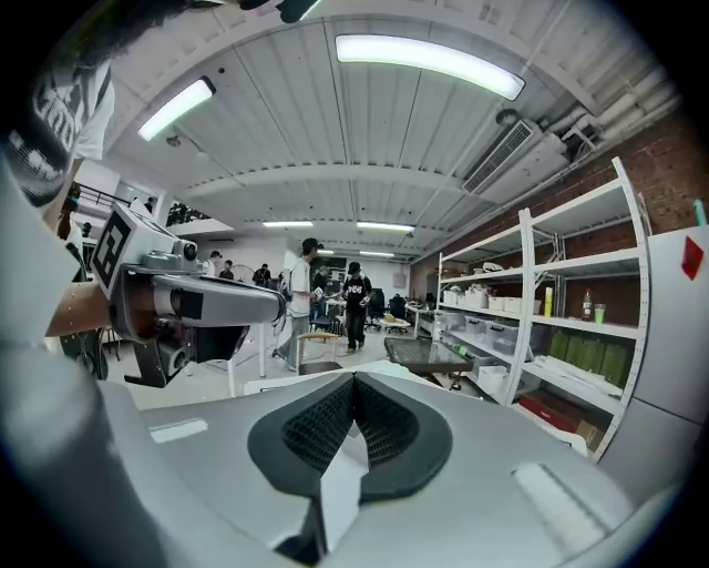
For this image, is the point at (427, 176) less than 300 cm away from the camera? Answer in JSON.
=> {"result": true}
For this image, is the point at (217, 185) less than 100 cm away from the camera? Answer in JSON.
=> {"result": false}
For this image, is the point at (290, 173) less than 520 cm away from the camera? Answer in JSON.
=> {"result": true}
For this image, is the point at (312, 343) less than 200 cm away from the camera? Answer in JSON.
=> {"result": false}
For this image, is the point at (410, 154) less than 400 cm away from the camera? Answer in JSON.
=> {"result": true}
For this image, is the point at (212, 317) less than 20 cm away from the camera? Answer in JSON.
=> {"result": true}
